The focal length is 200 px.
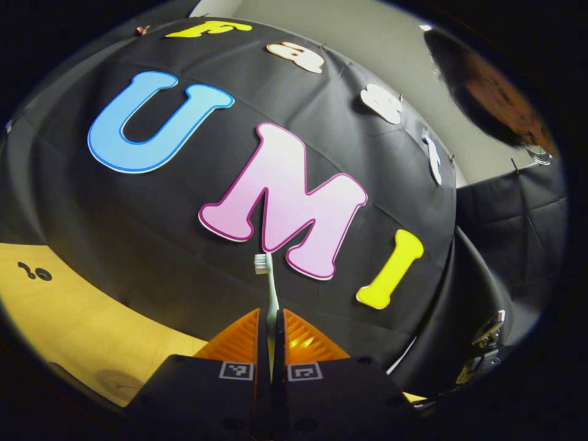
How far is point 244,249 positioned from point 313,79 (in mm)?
635

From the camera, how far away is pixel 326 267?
458mm

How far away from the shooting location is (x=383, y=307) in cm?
55.4

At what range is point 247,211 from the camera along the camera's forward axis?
0.381 metres

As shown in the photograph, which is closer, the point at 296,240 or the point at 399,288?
the point at 296,240

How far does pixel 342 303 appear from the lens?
1.594 feet

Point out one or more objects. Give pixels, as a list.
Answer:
- pale toothbrush (271, 294)
- faint round disc (118, 383)
- table (66, 319)

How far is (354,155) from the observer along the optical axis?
0.526m

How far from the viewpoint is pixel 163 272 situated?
32.0 cm

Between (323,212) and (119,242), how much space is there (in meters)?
0.465

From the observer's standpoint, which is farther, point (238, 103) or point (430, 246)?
point (430, 246)

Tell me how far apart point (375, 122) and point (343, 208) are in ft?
1.373

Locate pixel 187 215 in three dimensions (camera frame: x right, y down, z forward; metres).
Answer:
(-0.203, -0.013, 0.336)

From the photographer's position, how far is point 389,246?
1.857 feet

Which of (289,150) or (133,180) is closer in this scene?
(133,180)

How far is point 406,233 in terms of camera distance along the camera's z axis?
1.977ft

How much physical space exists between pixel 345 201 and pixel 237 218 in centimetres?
27.2

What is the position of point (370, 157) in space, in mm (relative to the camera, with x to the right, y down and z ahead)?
(243, -221, 552)
